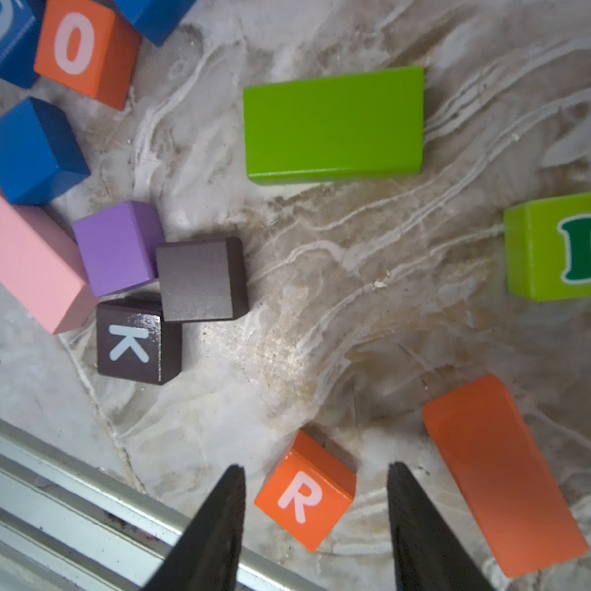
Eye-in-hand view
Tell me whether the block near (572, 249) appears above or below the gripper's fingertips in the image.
In the image, the block near (572, 249) is above the gripper's fingertips.

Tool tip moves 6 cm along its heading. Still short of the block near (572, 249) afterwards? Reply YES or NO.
NO

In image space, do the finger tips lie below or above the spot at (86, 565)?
In the frame, the finger tips are above the spot at (86, 565).

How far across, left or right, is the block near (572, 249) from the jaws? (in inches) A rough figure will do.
3 in right, more or less.

